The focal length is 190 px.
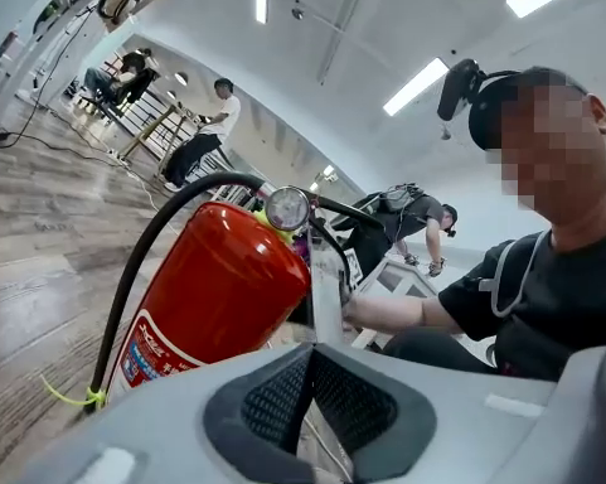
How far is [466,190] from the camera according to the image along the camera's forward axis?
6.771 feet

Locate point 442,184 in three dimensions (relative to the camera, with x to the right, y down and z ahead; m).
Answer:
(2.261, -0.956, 2.625)

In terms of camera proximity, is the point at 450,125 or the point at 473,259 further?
the point at 450,125

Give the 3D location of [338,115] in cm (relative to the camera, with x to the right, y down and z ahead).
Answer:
(70.7, -261.6, 350.9)

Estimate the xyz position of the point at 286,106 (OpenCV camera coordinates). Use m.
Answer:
(-0.334, -2.668, 3.331)

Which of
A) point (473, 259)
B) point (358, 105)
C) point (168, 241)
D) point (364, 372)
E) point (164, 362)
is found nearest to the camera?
point (364, 372)

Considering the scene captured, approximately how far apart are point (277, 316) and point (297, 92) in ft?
14.685

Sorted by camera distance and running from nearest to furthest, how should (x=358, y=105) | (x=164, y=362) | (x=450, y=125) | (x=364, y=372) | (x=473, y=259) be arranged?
(x=364, y=372) < (x=164, y=362) < (x=473, y=259) < (x=450, y=125) < (x=358, y=105)

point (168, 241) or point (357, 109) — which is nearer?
point (168, 241)

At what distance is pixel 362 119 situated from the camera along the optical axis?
3.361 m

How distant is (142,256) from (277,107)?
13.487 ft

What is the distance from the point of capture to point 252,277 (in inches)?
5.03

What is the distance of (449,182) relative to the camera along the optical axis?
2.510m

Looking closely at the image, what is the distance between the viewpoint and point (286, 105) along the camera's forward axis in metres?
3.331

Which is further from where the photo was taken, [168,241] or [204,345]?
[168,241]

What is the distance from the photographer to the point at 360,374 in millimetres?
68

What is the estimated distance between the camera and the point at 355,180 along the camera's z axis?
11.831 ft

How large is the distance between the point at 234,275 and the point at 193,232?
0.047m

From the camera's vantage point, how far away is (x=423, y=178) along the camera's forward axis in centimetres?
326.1

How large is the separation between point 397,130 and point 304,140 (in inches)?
68.87

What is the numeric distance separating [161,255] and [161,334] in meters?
0.818

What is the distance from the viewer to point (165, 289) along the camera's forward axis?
0.126 meters

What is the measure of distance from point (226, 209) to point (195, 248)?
3.8cm
